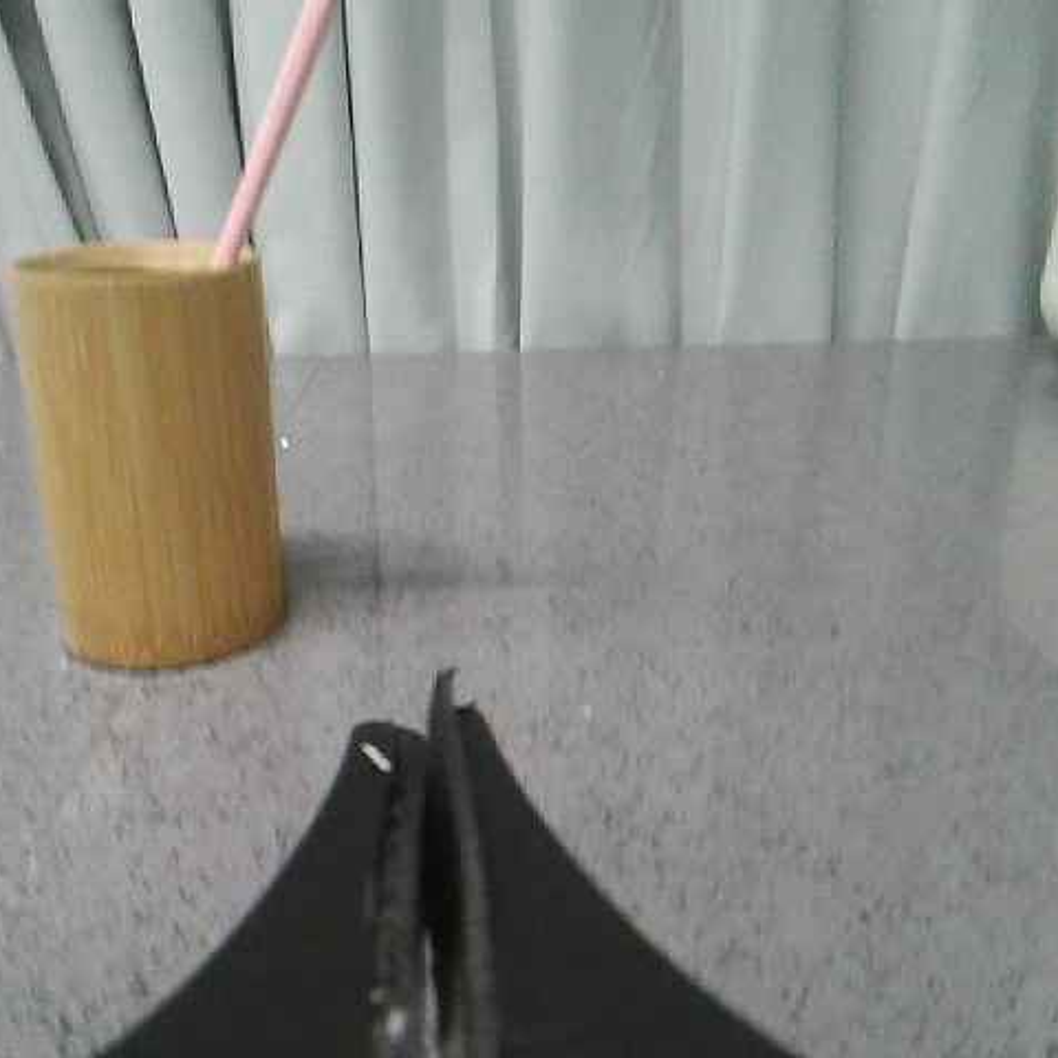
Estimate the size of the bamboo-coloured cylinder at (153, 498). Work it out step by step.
Physical size ≈ 15.2 cm
Endpoints: (135, 242), (165, 667)
Size in the image = sqrt((165 - 135)^2 + (667 - 242)^2) = 426 px
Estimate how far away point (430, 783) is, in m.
0.097
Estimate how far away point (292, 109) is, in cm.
32.2
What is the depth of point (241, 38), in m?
0.711
